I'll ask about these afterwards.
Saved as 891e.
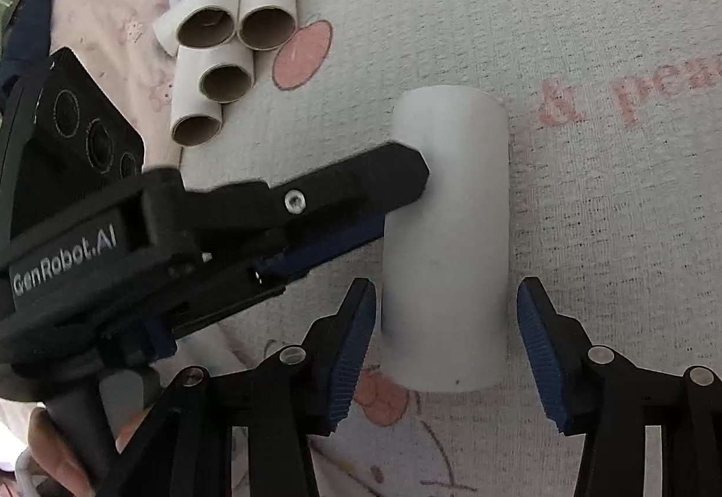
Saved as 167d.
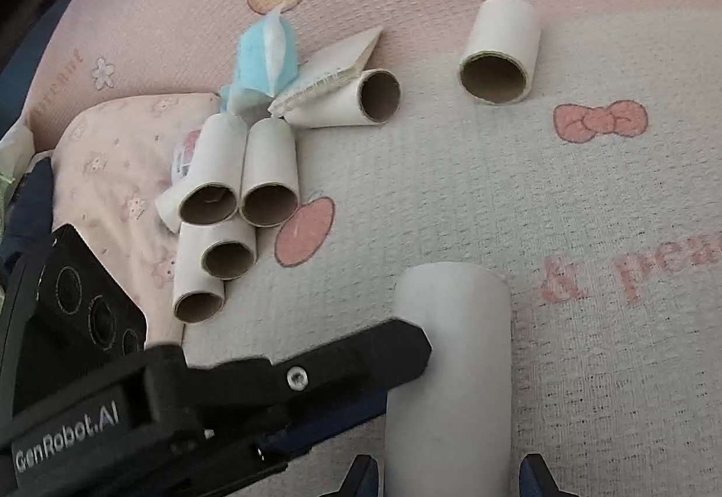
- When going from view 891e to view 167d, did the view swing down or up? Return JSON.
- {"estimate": "up"}
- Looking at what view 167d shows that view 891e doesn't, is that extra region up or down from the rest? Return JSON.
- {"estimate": "up"}
